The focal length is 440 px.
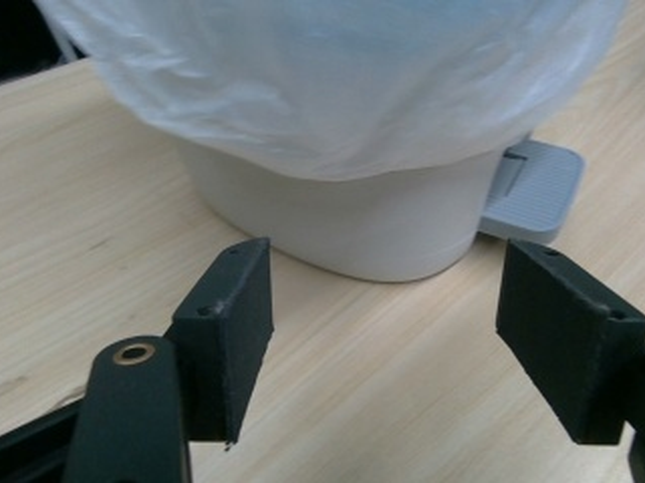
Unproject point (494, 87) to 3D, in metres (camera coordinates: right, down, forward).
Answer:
(0.049, -0.044, 0.121)

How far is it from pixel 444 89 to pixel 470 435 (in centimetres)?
12.3

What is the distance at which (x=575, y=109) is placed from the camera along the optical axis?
29.7cm

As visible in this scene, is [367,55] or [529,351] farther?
[367,55]

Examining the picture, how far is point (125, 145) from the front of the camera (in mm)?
313

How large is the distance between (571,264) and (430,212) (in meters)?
0.090

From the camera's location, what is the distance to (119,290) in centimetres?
22.3

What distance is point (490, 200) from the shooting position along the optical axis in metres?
0.202

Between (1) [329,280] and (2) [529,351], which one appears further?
(1) [329,280]

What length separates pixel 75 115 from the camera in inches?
13.74

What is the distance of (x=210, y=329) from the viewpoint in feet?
0.232

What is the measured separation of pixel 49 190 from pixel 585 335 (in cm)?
30.9

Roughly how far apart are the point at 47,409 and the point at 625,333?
0.674ft

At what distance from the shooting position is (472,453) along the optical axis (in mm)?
155

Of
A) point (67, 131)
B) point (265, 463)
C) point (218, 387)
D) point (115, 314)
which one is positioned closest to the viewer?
point (218, 387)

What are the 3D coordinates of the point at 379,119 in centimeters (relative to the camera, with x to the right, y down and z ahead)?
(1.6, -3.4, 12.1)

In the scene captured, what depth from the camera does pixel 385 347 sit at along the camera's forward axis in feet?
0.615
